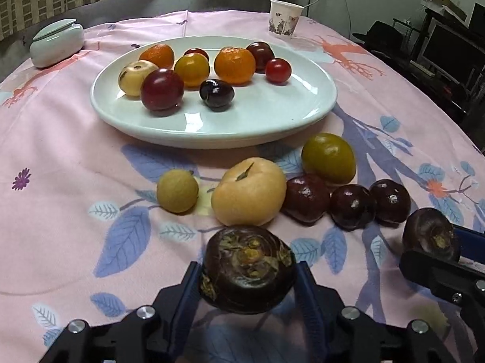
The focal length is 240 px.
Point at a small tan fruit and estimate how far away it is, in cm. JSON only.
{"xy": [176, 191], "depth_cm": 13.4}
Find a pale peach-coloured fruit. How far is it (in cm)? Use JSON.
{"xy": [249, 197], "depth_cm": 12.6}
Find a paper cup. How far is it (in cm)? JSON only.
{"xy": [285, 18], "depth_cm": 38.4}
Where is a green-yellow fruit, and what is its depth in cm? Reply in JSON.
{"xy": [328, 158], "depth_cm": 15.6}
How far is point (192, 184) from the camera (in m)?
0.14
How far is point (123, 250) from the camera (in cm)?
12.7
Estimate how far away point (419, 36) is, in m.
0.94
